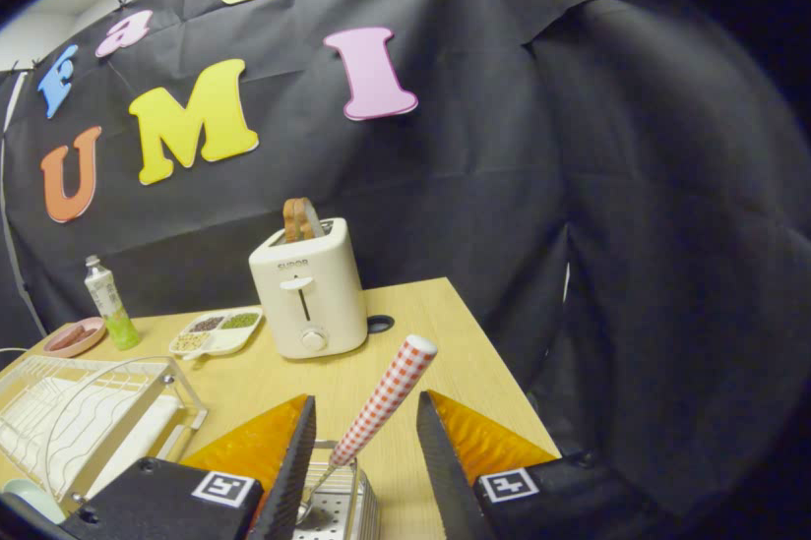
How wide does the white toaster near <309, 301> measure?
133 millimeters
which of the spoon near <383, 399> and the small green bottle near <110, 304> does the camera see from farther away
the small green bottle
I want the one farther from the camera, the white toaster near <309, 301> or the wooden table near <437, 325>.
the wooden table
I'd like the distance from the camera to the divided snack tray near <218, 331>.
516 millimeters
